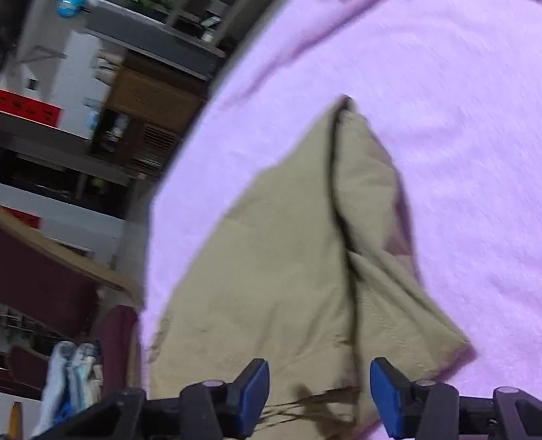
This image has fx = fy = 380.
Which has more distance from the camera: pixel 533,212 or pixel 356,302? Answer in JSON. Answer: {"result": "pixel 356,302"}
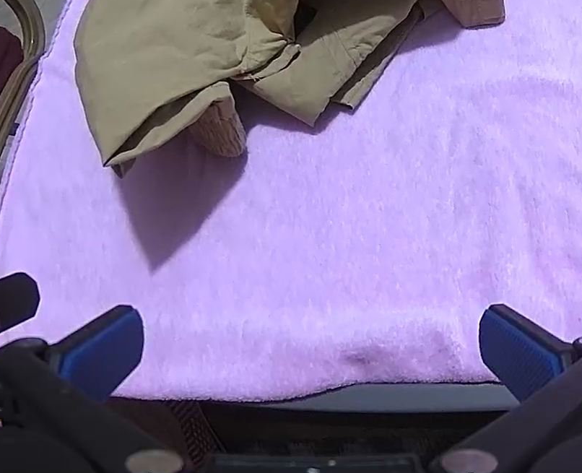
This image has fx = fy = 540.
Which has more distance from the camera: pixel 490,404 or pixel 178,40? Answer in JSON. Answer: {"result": "pixel 178,40"}
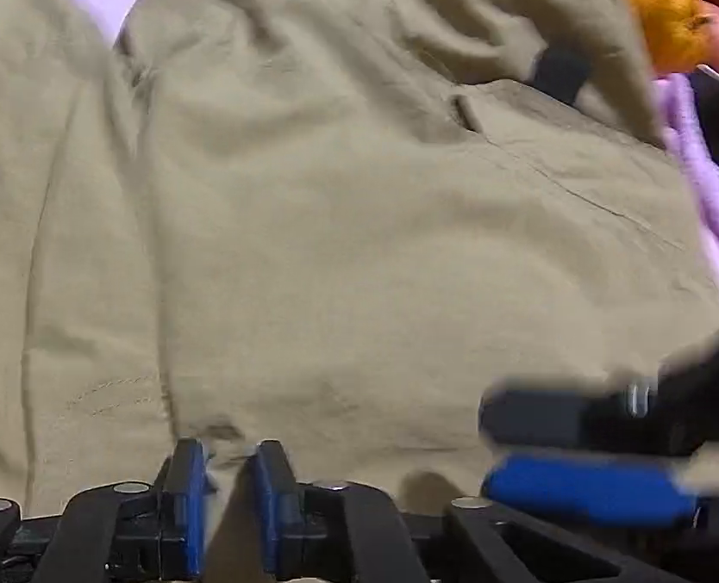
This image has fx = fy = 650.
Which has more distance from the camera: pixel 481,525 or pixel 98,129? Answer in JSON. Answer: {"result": "pixel 98,129"}
